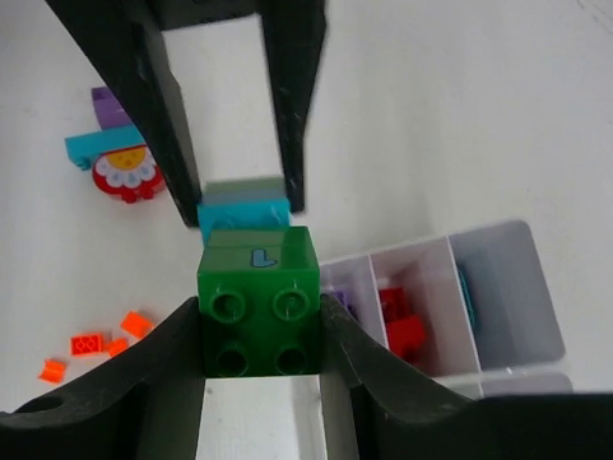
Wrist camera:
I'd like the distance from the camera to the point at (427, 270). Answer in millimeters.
About 380 millimeters
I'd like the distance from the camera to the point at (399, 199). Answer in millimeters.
About 476 millimeters
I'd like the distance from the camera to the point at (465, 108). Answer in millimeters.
About 516 millimeters
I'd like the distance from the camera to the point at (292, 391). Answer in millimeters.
About 411 millimeters
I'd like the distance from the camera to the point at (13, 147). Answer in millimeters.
About 454 millimeters
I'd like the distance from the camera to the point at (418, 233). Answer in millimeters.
About 468 millimeters
